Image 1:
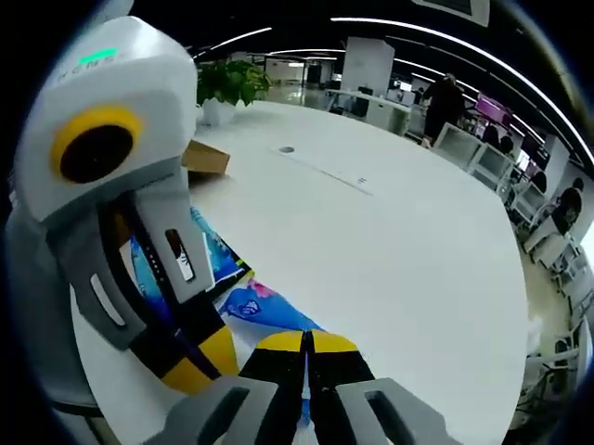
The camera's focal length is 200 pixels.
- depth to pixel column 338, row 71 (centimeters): 398
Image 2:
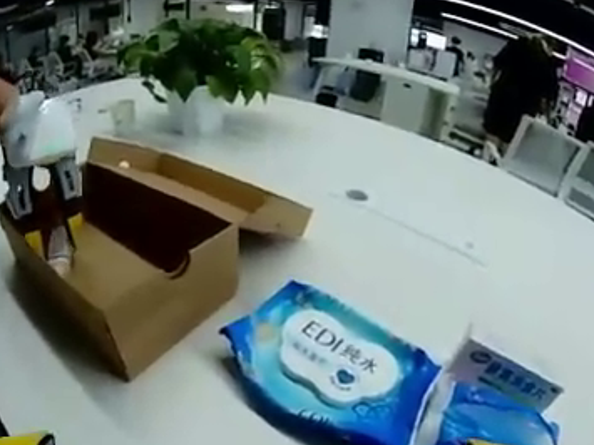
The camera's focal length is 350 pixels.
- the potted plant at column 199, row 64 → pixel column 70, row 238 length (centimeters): 50
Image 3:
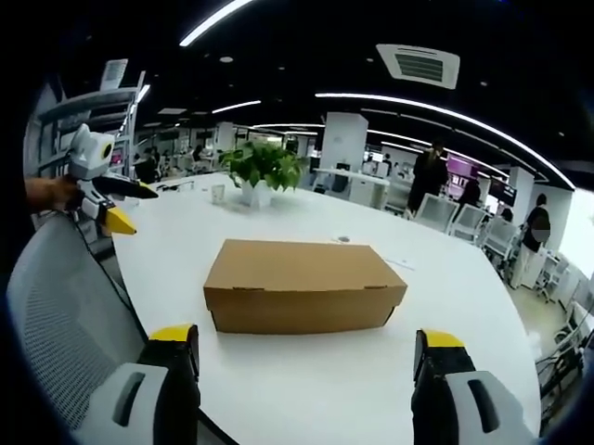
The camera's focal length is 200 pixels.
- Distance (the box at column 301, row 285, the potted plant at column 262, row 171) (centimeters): 63
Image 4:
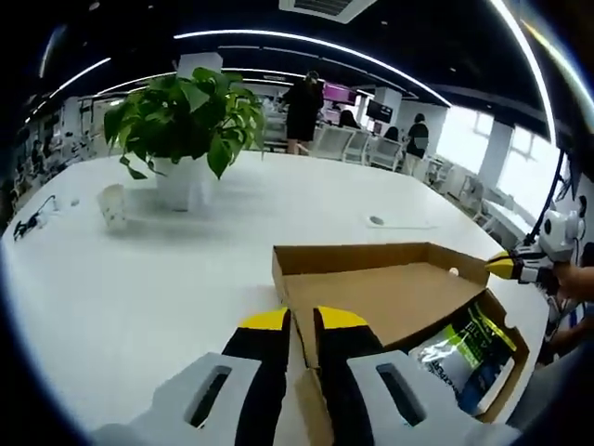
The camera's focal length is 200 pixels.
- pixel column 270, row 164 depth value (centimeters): 74
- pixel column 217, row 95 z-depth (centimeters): 25
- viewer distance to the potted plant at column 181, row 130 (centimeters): 25
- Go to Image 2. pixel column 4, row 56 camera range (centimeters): 384
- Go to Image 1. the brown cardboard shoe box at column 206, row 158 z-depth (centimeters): 30
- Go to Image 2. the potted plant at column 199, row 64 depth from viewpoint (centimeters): 70
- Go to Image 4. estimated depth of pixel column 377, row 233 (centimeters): 44
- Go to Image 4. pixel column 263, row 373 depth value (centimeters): 5
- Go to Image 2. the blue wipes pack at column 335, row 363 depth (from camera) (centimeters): 27
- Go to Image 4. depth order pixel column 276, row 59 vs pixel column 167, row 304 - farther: pixel column 276, row 59
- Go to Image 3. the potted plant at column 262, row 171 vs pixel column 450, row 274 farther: potted plant at column 262, row 171
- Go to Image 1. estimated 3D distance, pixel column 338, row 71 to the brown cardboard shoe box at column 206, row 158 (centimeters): 598
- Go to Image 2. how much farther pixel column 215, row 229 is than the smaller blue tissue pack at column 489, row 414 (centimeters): 14
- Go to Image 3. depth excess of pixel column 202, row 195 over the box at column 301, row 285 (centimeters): 73
